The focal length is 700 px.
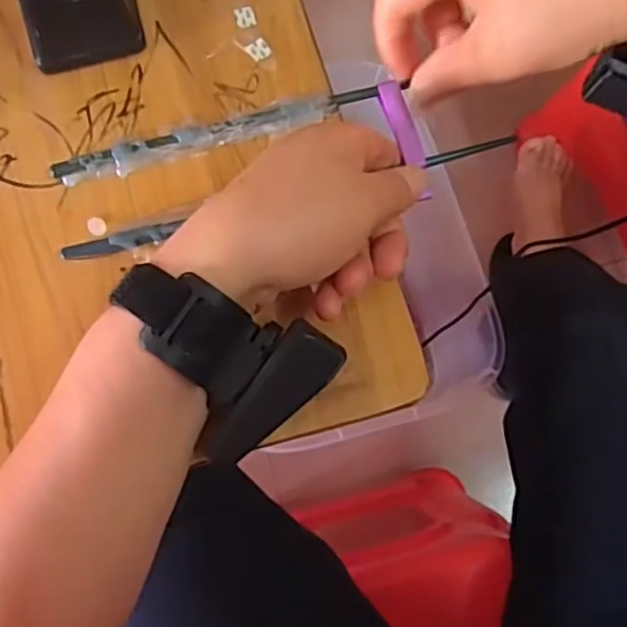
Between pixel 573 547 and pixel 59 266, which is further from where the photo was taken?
pixel 573 547

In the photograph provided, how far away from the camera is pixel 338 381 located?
0.342 m

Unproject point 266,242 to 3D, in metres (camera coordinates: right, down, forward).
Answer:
(-0.019, -0.028, 0.273)

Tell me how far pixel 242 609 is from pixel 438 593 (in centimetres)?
17.3

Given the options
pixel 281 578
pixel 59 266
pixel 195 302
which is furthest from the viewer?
pixel 281 578

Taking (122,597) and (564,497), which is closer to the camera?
(122,597)

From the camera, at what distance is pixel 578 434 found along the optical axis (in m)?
0.546

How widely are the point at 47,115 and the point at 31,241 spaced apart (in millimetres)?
73

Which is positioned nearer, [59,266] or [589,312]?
[59,266]

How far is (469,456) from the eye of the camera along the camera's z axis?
1052mm

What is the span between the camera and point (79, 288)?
1.127ft

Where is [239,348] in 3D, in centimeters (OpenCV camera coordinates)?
(-3.1, 1.4, 28.8)

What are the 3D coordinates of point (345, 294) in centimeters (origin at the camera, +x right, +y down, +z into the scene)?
(1.3, -0.9, 31.7)

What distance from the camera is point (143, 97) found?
373mm

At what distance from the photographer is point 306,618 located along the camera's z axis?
1.580 ft

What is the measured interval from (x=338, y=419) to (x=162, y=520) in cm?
9.5

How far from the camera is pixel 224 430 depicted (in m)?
0.292

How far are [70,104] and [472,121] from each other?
921 millimetres

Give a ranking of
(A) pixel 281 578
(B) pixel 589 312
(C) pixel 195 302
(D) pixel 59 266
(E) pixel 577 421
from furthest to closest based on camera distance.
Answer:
(B) pixel 589 312, (E) pixel 577 421, (A) pixel 281 578, (D) pixel 59 266, (C) pixel 195 302

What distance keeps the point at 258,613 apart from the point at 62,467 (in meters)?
0.256

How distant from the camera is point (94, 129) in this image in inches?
14.47

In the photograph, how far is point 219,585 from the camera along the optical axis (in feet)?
1.518

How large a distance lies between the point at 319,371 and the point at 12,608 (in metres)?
0.151
